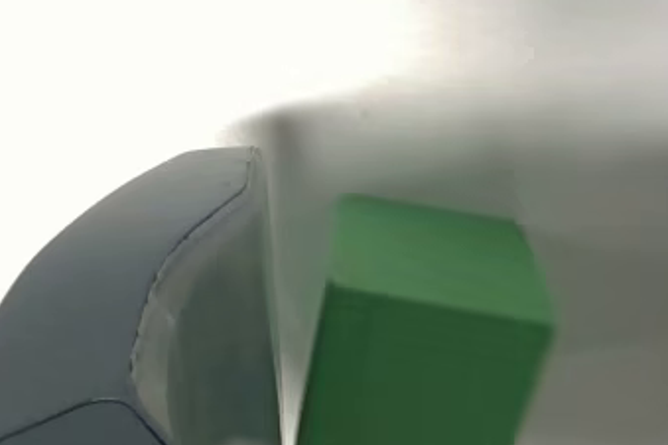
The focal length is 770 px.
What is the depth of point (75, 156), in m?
0.171
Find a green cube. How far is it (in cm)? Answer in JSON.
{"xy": [434, 323], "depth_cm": 12.3}
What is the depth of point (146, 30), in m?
0.156
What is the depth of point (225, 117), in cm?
16.3
